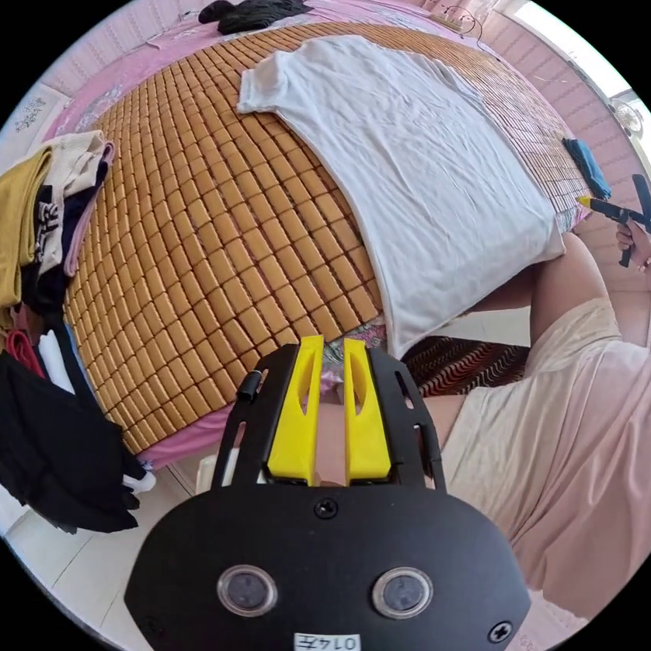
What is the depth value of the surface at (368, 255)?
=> Around 9.5 inches
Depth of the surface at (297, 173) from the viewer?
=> Around 9.3 inches
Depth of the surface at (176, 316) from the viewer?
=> Around 9.2 inches
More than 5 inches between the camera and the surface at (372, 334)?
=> Yes
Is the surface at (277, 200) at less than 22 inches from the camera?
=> Yes
